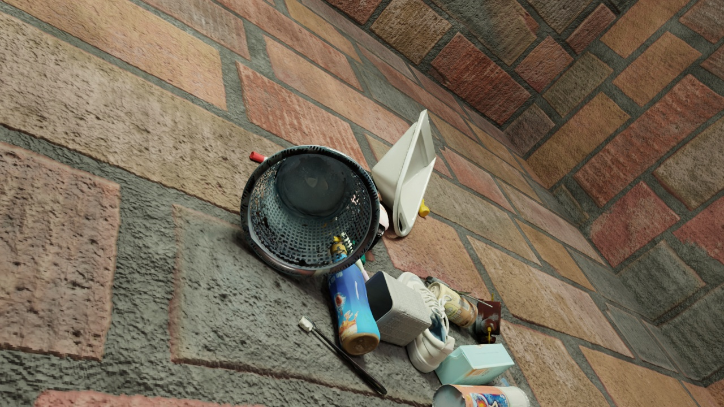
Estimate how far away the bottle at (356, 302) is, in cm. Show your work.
Edges: (335, 236), (368, 352)
Real size parallel to the image plane ≈ 21.0 cm
Size in pixels = √((368 − 335)² + (352 − 236)²) = 121 px
Focal length ≈ 520 px
Distance = focal length × real size ÷ size in pixels = 520 × 21.0 ÷ 121 = 90.2 cm
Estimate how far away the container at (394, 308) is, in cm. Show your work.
Edges: (380, 271), (405, 345)
Real size parallel to the image plane ≈ 14.2 cm
Size in pixels = √((405 − 380)² + (345 − 271)²) = 78 px
Distance = focal length × real size ÷ size in pixels = 520 × 14.2 ÷ 78 = 94.7 cm
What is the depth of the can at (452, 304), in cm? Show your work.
Edges: (427, 287), (475, 320)
Real size parallel to the image plane ≈ 12.8 cm
Size in pixels = √((475 − 427)² + (320 − 287)²) = 58 px
Distance = focal length × real size ÷ size in pixels = 520 × 12.8 ÷ 58 = 114.8 cm
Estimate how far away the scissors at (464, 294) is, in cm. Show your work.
Edges: (425, 279), (488, 301)
Real size parallel to the image plane ≈ 14.9 cm
Size in pixels = √((488 − 425)² + (301 − 279)²) = 67 px
Distance = focal length × real size ÷ size in pixels = 520 × 14.9 ÷ 67 = 115.6 cm
